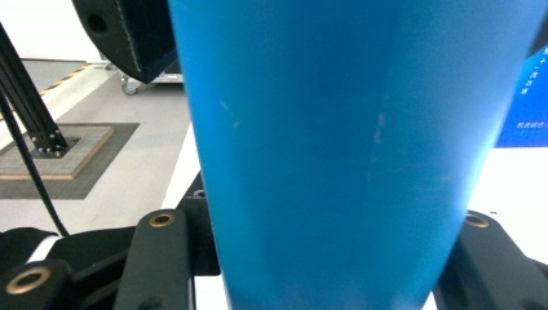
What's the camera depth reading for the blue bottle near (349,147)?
Approximately 4.3 centimeters
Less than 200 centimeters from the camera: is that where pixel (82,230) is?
Yes
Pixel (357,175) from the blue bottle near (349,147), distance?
Approximately 0.5 centimeters
